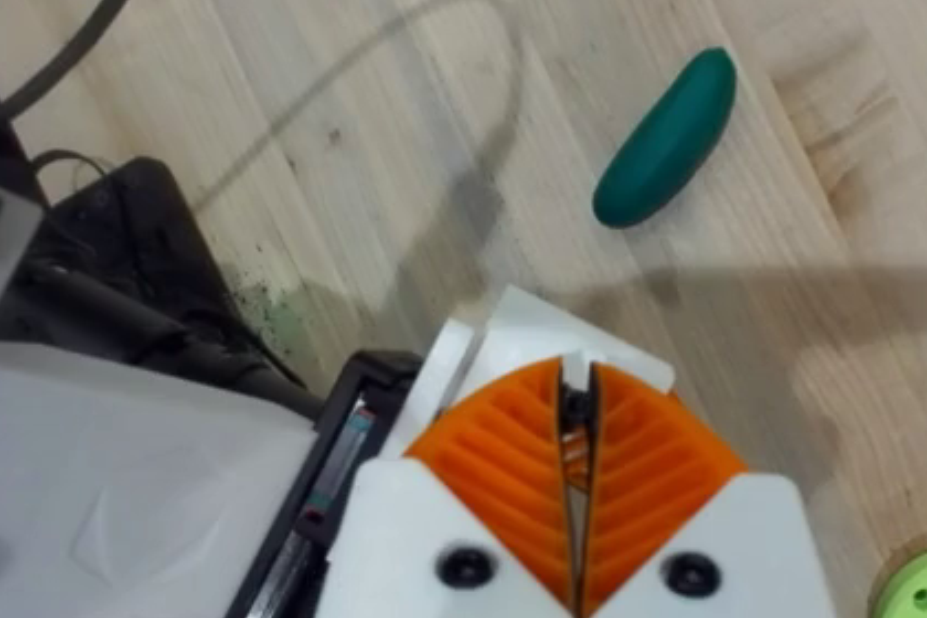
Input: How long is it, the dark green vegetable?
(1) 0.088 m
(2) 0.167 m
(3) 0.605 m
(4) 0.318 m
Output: (1)
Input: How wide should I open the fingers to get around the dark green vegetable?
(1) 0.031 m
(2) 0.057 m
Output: (1)
